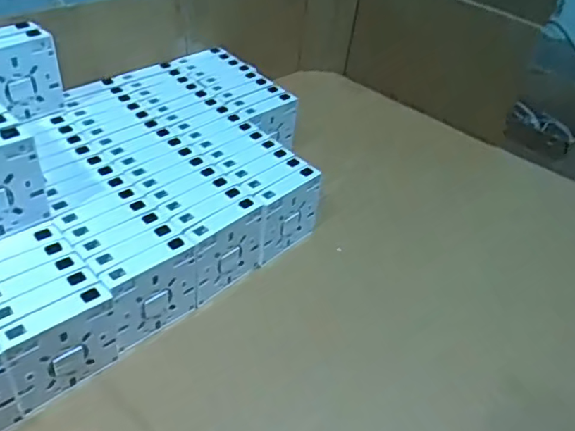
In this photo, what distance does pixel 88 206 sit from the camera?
1.699 ft

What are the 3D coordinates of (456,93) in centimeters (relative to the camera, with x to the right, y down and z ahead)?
(26.3, -19.0, 87.5)

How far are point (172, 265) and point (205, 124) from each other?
21.2 centimetres

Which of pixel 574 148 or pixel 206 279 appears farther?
pixel 574 148

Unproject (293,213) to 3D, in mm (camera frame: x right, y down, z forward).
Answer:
(6, -2, 593)

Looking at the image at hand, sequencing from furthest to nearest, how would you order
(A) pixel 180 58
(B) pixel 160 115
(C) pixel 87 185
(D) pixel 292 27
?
(D) pixel 292 27
(A) pixel 180 58
(B) pixel 160 115
(C) pixel 87 185

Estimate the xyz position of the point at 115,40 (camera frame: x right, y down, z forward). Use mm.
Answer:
(-208, -211, 678)

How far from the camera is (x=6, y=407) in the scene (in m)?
0.424

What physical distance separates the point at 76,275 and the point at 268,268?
0.700 feet

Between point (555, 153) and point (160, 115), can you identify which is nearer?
point (160, 115)

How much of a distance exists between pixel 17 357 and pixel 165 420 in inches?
5.15

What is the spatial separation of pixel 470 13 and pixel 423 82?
0.502 feet

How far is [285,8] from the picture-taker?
34.95 inches

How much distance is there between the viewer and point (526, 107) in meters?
1.303

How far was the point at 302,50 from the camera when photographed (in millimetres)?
922

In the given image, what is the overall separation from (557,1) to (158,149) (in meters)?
2.396

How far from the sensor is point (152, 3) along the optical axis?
69.3cm

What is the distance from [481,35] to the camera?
2.610ft

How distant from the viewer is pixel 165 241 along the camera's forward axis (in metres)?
0.495

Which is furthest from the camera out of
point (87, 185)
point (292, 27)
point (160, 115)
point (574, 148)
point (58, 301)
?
point (574, 148)

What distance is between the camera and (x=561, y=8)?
2.399 metres

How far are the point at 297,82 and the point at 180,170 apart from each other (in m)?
0.573

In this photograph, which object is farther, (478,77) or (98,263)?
(478,77)
